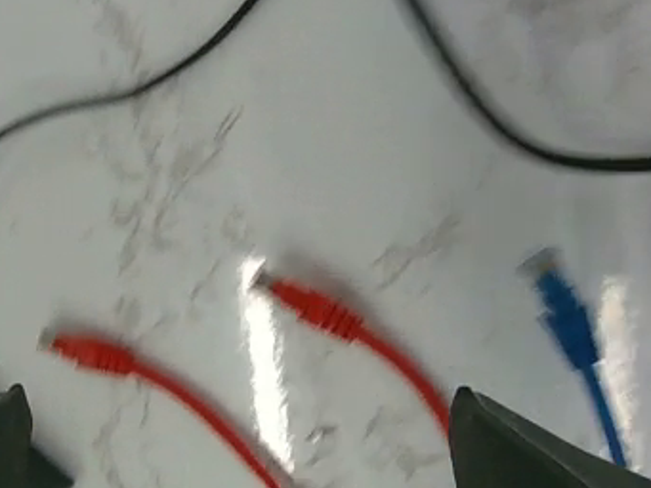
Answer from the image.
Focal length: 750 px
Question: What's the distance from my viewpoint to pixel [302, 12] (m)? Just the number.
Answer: 0.283

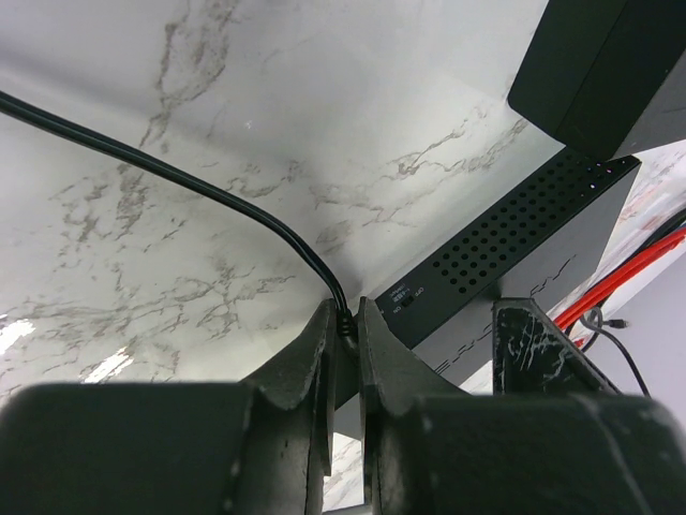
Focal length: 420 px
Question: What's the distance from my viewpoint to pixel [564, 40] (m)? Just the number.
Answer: 0.108

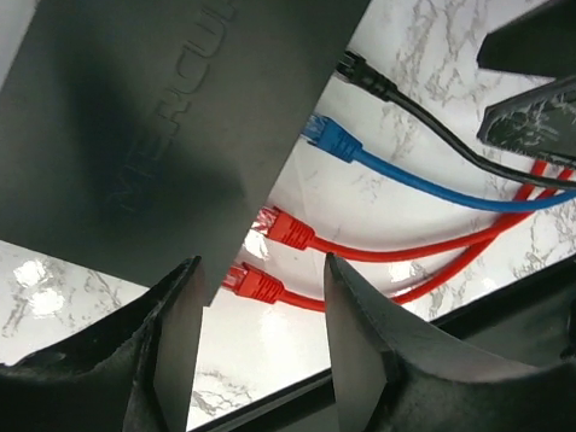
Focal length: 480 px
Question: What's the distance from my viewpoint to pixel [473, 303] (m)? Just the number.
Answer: 0.305

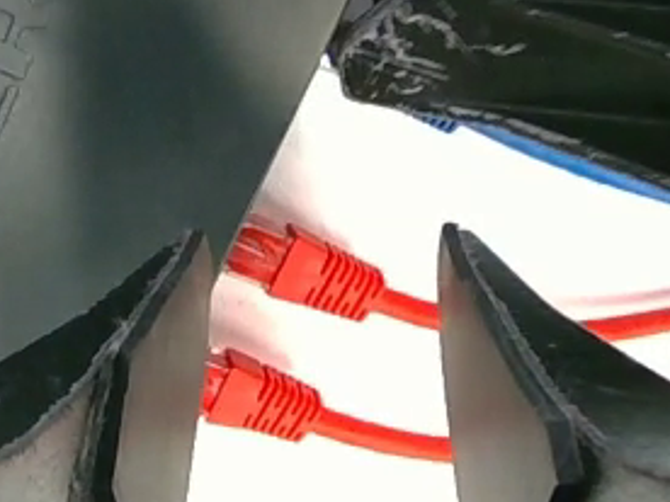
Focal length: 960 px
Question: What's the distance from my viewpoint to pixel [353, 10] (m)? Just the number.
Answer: 0.172

